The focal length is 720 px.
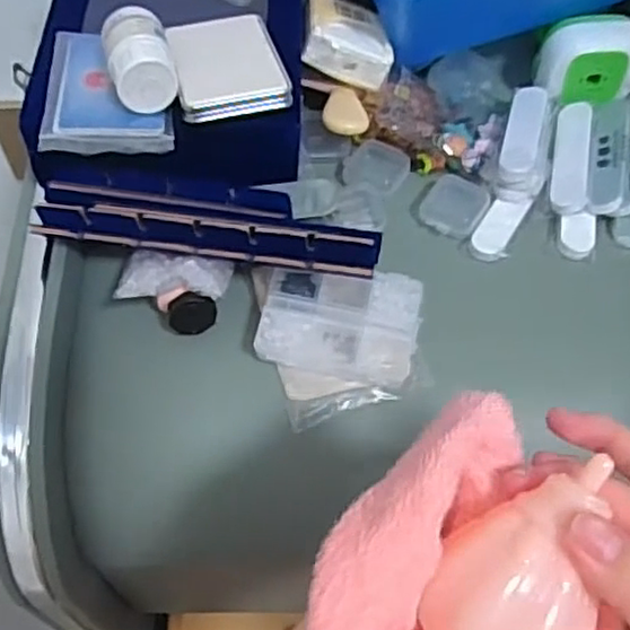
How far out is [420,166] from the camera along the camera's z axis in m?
0.466

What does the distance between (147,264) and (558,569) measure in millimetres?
262

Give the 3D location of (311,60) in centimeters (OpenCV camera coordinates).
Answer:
(-0.4, -14.9, 44.7)

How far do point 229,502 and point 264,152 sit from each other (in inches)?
7.81

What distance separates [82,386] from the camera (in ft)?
1.310

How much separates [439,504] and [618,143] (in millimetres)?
331

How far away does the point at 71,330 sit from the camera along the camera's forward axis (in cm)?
40.9

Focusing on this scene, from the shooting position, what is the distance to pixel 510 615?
0.658 ft

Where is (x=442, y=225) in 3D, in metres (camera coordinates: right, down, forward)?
(0.073, -0.051, 0.439)

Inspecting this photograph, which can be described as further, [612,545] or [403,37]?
[403,37]

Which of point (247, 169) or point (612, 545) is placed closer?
point (612, 545)

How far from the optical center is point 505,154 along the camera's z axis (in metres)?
0.440

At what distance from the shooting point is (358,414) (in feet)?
1.295

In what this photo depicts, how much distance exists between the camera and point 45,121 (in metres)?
0.377

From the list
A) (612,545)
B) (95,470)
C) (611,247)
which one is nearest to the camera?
(612,545)

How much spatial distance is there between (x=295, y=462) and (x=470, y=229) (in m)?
0.170

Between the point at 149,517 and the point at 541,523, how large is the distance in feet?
0.856

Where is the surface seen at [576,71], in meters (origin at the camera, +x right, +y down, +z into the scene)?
(0.159, -0.147, 0.476)

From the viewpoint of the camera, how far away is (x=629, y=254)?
17.19 inches

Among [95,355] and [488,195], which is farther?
[488,195]

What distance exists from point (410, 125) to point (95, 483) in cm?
27.8

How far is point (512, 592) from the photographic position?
0.662ft

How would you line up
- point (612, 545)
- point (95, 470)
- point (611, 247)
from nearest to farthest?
point (612, 545), point (95, 470), point (611, 247)
